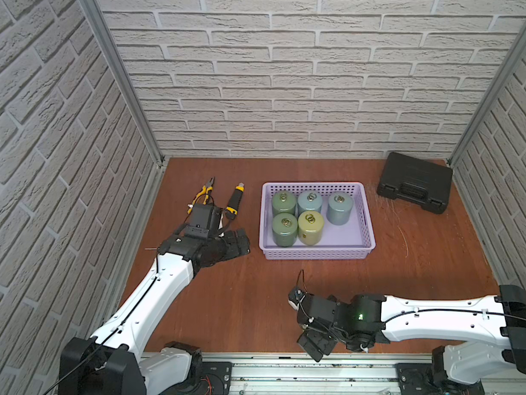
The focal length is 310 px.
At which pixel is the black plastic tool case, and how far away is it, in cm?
(428, 183), 108.6 cm
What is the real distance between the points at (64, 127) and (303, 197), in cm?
65.9
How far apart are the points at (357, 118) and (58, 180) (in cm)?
91.2
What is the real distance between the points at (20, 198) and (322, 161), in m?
0.92
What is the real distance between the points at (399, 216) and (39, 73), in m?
1.05
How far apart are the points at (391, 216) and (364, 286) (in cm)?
28.0
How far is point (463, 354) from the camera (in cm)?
59.6
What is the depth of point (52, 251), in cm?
71.5
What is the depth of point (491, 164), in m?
1.05
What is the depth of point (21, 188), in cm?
62.6
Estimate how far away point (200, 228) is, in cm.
63.9
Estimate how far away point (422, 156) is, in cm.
125.2
